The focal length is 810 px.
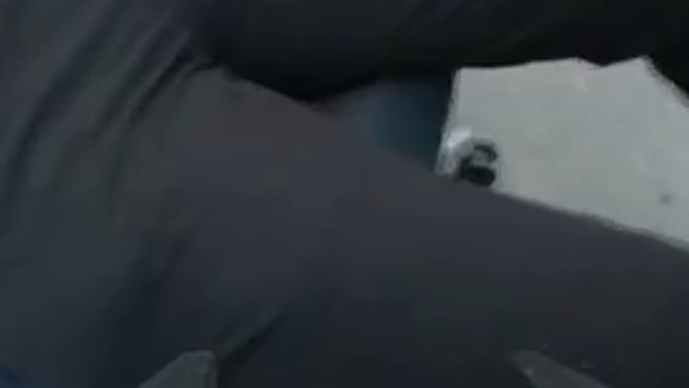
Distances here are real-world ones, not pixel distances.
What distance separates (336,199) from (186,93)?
0.079 meters

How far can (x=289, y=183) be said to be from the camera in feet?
1.078

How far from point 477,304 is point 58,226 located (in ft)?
0.546

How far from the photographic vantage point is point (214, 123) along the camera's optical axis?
337 mm

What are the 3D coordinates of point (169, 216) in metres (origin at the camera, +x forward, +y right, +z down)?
(0.318, -0.069, 0.009)

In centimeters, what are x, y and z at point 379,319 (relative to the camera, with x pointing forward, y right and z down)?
(32.2, 1.3, 5.0)

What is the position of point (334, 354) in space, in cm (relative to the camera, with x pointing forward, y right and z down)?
(32.7, -0.5, 6.5)

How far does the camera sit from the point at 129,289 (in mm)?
314

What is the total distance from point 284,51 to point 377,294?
13.5 centimetres

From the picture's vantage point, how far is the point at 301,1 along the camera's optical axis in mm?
376

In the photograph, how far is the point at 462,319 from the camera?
320mm

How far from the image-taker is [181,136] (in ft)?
1.089

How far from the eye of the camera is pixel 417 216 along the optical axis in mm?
330

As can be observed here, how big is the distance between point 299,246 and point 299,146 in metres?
0.044

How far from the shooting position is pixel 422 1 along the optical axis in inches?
15.05

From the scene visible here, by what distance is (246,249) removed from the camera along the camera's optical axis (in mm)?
319
